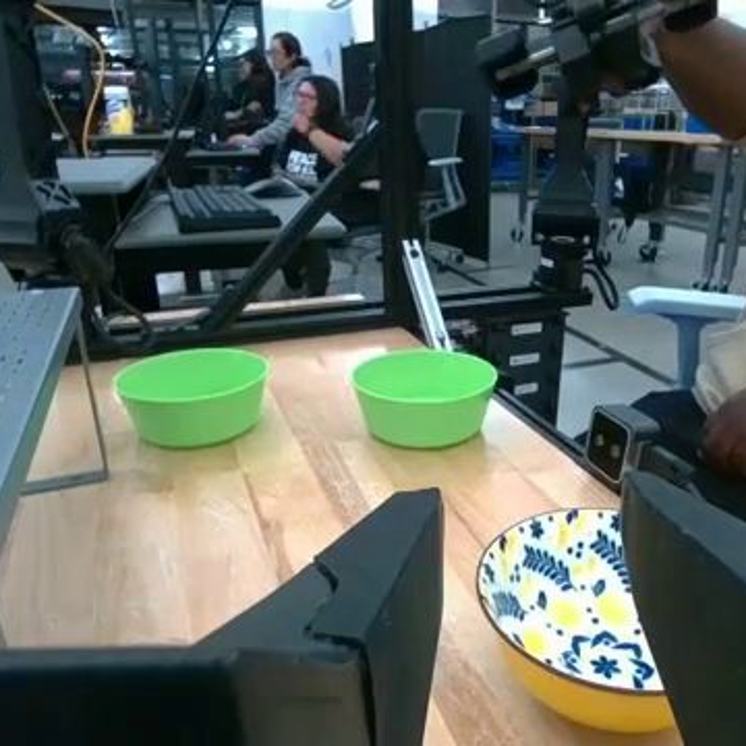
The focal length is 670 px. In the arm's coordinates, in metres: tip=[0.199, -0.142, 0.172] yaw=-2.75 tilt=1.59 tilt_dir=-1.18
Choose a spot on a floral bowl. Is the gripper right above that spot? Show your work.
Floral bowl: pixel (572, 610)
Spot straight below the gripper: below the picture
Gap right in the picture ≈ 0.050 m
Gap up in the picture ≈ 0.183 m
Picture right, in the arm's axes = (cos(yaw), sin(yaw)) = (cos(-2.75), sin(-2.75)) = (-0.924, -0.382)
Picture up, in the arm's axes = (-sin(yaw), cos(yaw)) = (0.382, -0.924)
Move = gap right × picture right + gap up × picture up = 0.050 × (-0.924, -0.382) + 0.183 × (0.382, -0.924) = (0.024, -0.188) m
Target = tip + move = (0.199, -0.142) + (0.024, -0.188) = (0.223, -0.330) m
Distance to move = √(0.024² + (-0.188)²) = 0.190 m
Lined up (within 0.02 m)? 0.190 ≥ 0.02, so no
